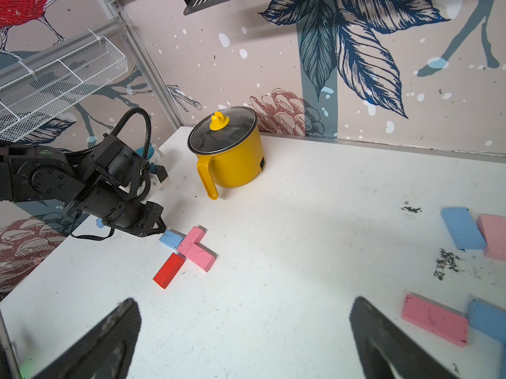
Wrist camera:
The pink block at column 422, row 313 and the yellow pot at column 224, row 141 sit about 40.5 centimeters from each other.
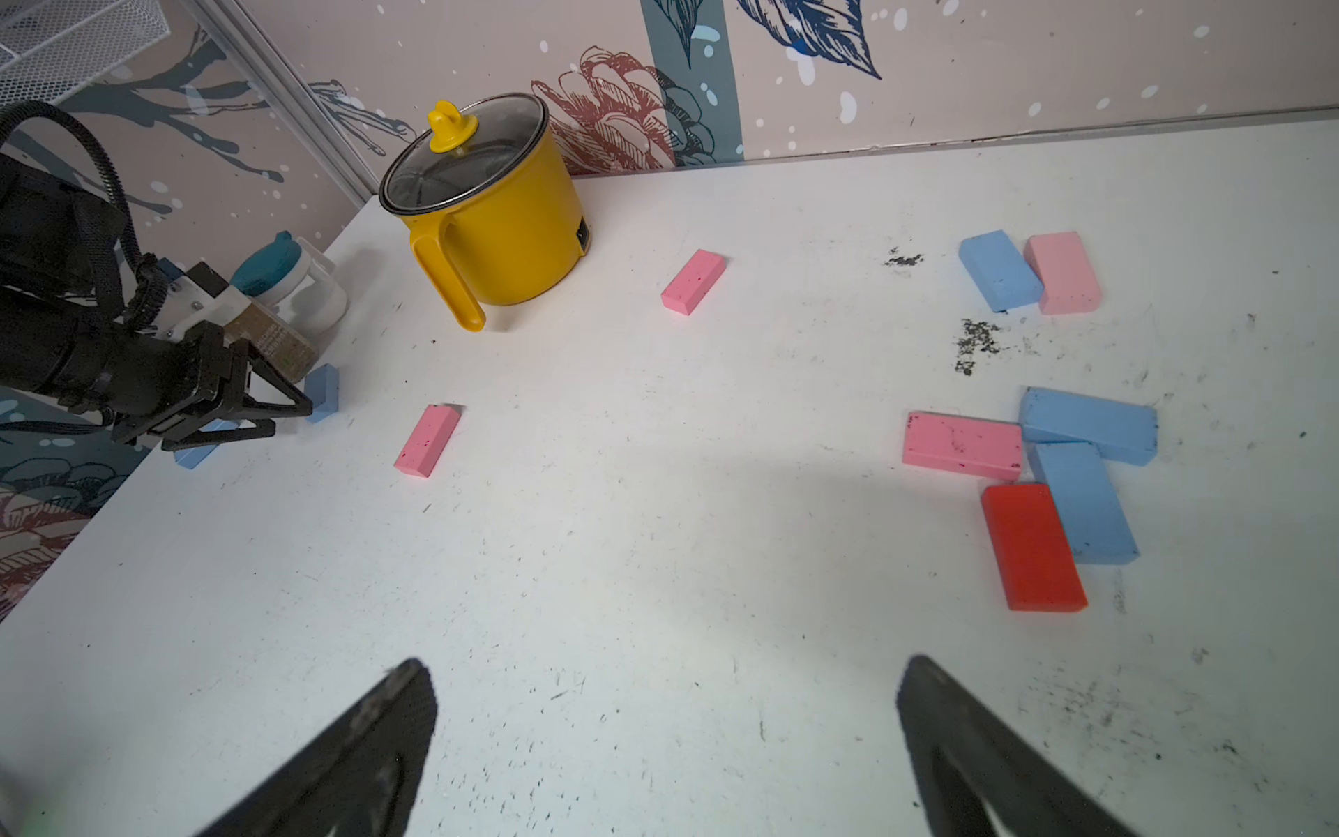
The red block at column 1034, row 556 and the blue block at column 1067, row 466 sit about 5.5 centimeters from each other.
